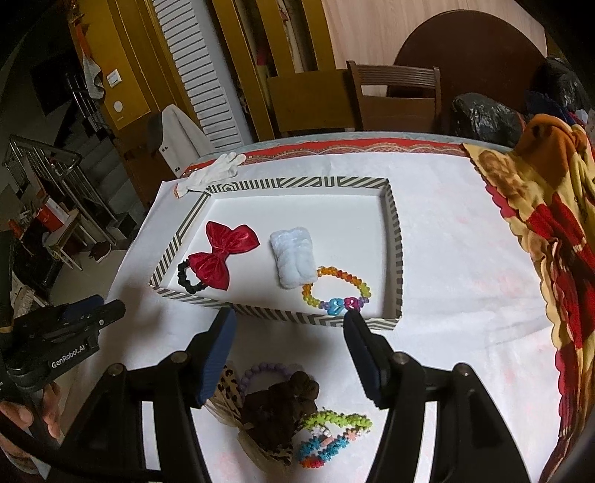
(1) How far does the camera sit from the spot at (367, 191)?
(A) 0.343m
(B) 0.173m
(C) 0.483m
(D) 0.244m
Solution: A
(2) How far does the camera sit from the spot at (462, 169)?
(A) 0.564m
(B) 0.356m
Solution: B
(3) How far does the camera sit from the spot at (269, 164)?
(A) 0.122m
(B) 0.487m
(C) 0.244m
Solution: B
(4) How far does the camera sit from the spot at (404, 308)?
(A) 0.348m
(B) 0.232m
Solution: B
